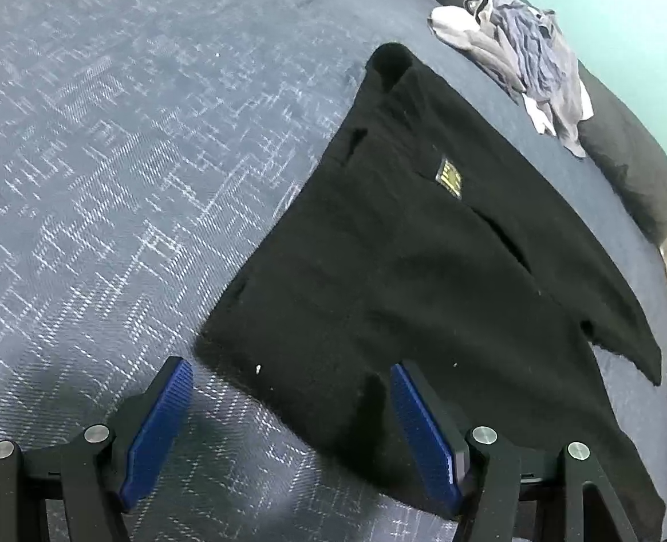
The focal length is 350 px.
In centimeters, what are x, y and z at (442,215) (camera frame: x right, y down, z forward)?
(7.0, -3.4, 21.5)

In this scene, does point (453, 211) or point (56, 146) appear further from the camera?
point (453, 211)

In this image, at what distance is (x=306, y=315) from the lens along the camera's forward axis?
0.437 feet

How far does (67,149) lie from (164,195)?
0.173 ft

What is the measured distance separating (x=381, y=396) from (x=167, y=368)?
0.280 feet

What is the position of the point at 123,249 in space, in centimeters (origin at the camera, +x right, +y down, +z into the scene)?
(-8.1, -0.8, 11.9)

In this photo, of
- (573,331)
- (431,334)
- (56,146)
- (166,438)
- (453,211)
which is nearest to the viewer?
(166,438)

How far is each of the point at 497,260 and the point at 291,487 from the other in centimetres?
20.1

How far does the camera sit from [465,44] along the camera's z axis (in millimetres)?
535

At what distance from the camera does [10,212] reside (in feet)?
0.306

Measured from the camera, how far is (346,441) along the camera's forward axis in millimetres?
130

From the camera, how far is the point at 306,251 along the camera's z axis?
0.145 metres

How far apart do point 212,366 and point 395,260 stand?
0.100 meters

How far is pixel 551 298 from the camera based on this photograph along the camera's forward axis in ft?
0.921

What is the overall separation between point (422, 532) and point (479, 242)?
183 mm

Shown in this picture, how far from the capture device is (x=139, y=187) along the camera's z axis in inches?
5.24

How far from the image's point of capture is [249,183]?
0.550 feet

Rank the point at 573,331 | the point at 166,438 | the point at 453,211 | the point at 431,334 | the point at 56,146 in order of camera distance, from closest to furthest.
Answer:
the point at 166,438, the point at 56,146, the point at 431,334, the point at 453,211, the point at 573,331

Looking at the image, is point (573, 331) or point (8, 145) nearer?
point (8, 145)

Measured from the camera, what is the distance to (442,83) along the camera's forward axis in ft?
0.966

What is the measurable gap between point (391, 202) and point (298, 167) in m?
0.055

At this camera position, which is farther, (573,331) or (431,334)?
(573,331)

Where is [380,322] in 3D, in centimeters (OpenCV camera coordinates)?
(2.1, 2.3, 15.7)
